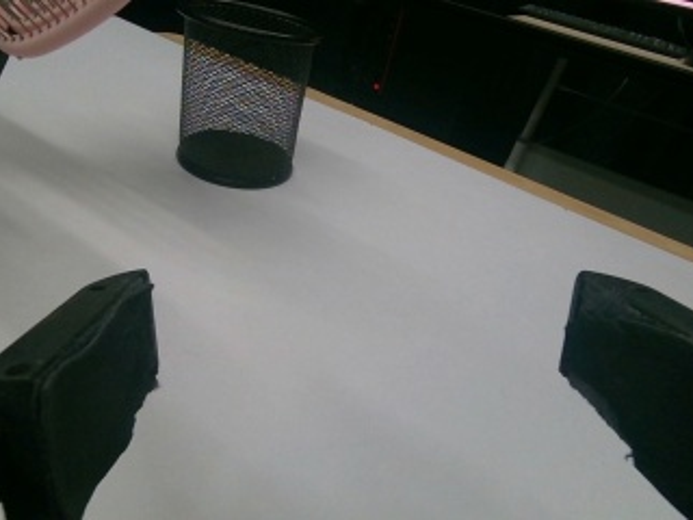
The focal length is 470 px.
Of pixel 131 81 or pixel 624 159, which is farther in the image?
pixel 624 159

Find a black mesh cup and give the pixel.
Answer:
(245, 92)

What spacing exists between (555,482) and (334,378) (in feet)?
0.310

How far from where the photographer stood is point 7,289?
19.0cm

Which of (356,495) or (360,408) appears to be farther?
(360,408)

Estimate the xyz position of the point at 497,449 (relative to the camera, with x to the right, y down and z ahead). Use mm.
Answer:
(60, 76, 193)

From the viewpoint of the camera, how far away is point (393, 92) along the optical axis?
6.713ft

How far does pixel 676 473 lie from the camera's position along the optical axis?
0.071m

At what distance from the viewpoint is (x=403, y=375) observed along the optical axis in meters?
0.212

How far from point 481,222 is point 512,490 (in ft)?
0.719

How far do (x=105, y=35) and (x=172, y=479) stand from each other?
54.1cm

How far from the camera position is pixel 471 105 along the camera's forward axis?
1.713 metres

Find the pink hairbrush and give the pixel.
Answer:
[37,22]

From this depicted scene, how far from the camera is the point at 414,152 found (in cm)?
45.0

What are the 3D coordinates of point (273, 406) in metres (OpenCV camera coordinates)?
(-0.028, 0.056, 0.181)

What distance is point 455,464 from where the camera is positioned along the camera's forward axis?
182 mm

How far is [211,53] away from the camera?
0.264 metres

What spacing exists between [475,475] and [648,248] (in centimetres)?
31.1

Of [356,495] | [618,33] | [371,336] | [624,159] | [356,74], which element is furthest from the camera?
[356,74]
